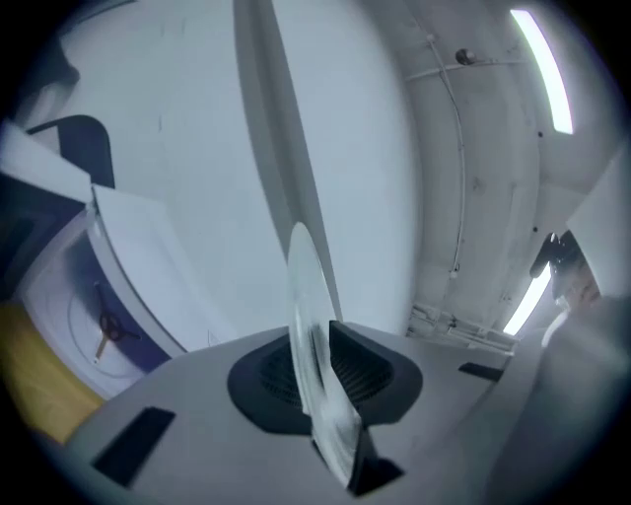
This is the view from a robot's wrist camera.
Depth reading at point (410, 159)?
about 112.3cm
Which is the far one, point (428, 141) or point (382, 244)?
point (428, 141)
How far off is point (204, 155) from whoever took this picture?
about 41.5cm
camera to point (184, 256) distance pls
about 44.5cm
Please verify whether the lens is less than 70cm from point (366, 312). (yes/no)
no
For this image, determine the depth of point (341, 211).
about 68.1cm
